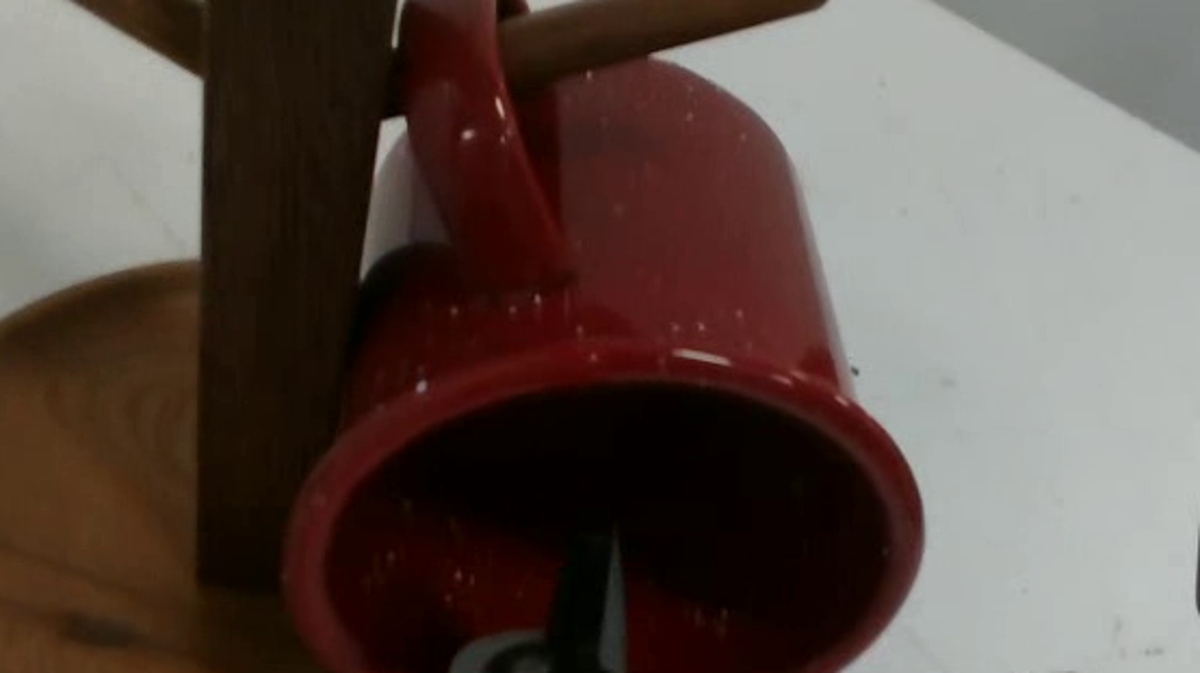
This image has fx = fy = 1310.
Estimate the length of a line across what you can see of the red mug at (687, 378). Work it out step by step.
Actual size ≈ 8.2 cm
Opposite edges: (362, 308), (870, 418)
Size in pixels = sqrt((870 - 362)^2 + (418 - 308)^2) = 520 px
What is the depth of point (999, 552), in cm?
34.9
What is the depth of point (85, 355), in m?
0.286
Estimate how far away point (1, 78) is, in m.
0.353
